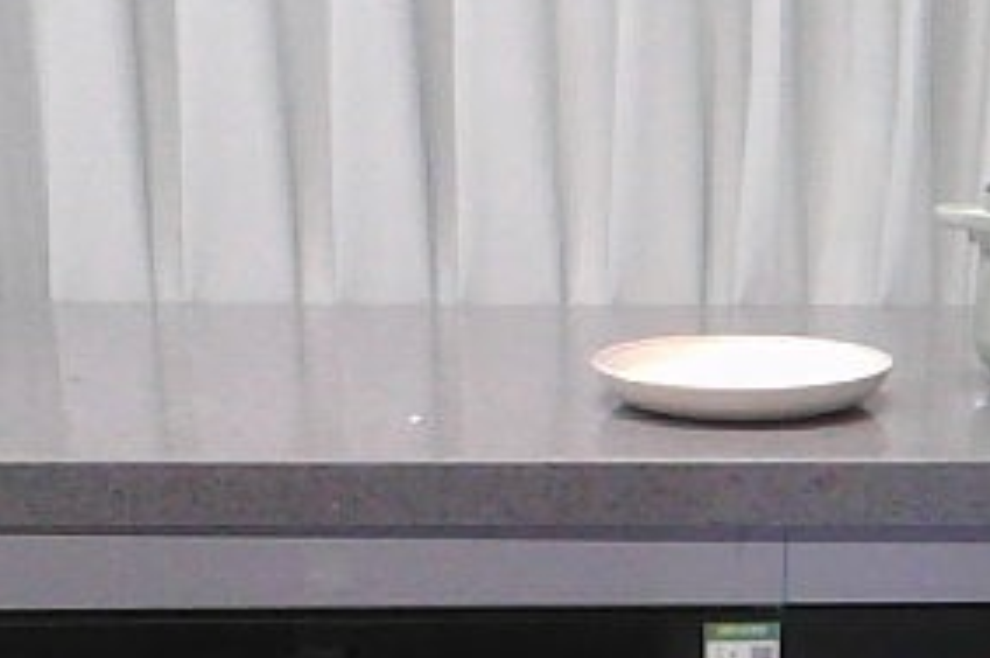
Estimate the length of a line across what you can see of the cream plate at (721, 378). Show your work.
Real size ~ 18.7 cm
Opposite edges: (596, 378), (886, 378)
Size in the image = 886 - 596 = 290 px
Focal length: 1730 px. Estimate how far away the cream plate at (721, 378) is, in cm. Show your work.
Distance = focal length * real size / size in the image = 1730 * 18.7 / 290 = 111.6 cm
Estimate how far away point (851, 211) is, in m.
1.57
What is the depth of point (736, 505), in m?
0.94
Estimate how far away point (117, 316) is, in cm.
149.3
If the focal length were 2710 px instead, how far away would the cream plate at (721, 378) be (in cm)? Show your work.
Distance = focal length * real size / size in the image = 2710 * 18.7 / 290 = 174.7 cm
